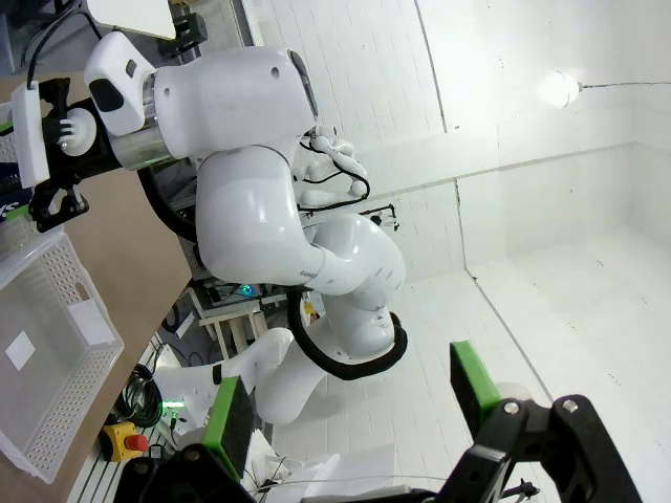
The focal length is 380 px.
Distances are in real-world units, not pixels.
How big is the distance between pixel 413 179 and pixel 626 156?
273.6 centimetres

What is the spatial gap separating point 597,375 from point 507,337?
0.873 meters

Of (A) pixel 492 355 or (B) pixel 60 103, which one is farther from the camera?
(A) pixel 492 355

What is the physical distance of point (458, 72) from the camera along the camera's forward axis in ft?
10.884

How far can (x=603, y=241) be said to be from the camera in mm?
3745

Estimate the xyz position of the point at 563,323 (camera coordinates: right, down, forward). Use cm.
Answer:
(198.6, 57.4, 289.9)

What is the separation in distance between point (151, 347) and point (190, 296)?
1.818 metres

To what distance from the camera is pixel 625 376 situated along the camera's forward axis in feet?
6.976

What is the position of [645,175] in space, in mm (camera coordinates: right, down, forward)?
(3690, -985, 3402)

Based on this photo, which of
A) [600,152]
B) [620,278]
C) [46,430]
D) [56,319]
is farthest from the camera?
[600,152]

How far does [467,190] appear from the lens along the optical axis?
150.15 inches

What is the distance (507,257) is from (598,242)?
3.868 ft

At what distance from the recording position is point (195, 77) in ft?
0.880

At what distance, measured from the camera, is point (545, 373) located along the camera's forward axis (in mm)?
2511

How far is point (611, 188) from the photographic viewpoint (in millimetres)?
3687

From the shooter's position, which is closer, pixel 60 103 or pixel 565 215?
pixel 60 103

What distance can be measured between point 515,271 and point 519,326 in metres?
0.935

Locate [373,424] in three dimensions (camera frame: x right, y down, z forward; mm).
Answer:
(268, 1215, 2582)

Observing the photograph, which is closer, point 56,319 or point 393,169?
point 56,319

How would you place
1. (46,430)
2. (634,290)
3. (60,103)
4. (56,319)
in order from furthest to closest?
(634,290), (56,319), (46,430), (60,103)

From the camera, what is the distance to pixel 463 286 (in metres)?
3.829

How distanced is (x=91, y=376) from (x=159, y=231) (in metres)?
0.490

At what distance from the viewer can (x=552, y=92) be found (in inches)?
130.26
